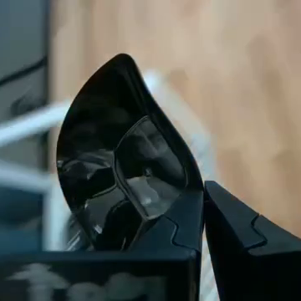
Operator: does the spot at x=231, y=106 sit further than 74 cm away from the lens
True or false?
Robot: false
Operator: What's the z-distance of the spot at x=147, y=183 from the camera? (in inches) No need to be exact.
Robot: 5 in
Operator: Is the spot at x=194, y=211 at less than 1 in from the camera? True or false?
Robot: false
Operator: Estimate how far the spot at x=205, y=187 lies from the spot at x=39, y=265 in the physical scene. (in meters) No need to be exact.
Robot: 0.07 m
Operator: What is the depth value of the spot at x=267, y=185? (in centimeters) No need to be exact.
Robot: 28 cm
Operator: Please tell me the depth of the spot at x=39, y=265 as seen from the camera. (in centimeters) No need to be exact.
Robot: 4 cm
